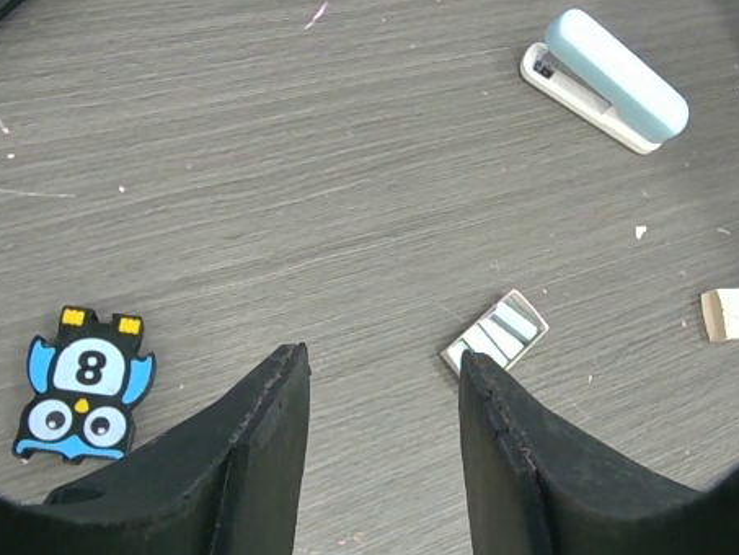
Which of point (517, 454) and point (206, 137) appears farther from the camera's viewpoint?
point (206, 137)

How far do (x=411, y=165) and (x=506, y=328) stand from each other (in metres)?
0.110

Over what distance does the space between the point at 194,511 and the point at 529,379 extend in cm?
34.3

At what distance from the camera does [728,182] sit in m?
0.468

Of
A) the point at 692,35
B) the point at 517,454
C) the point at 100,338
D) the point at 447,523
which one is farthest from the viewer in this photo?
the point at 692,35

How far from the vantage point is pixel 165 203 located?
1.216 feet

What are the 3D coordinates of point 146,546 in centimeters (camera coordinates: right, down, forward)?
(-1.7, 2.0, 5.3)

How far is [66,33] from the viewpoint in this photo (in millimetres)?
384

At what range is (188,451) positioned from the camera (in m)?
0.088

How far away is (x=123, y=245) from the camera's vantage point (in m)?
0.359

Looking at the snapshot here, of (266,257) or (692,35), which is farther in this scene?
(692,35)

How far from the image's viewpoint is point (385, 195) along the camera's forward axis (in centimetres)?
40.3

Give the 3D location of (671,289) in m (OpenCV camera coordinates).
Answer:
(0.188, 0.008, 0.432)

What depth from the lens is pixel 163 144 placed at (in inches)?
14.95

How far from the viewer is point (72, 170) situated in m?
0.364

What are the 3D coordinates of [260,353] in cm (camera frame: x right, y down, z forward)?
(-5.5, 3.8, 36.0)

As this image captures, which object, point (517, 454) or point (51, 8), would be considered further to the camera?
point (51, 8)

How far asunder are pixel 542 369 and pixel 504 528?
0.324 meters

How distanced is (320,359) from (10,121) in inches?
7.86

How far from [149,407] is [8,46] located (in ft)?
0.672

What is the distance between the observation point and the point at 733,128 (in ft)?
1.586

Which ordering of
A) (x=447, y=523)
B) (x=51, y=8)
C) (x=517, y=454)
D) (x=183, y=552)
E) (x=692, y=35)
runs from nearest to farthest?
(x=183, y=552) → (x=517, y=454) → (x=447, y=523) → (x=51, y=8) → (x=692, y=35)

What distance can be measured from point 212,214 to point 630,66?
0.259 metres
